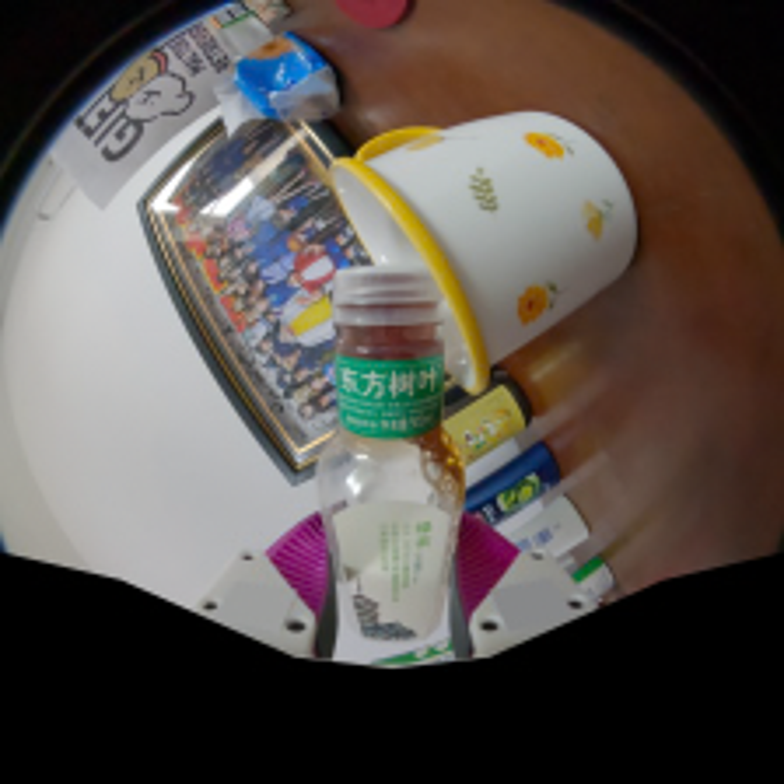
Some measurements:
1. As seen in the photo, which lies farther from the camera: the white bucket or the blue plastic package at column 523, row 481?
blue plastic package
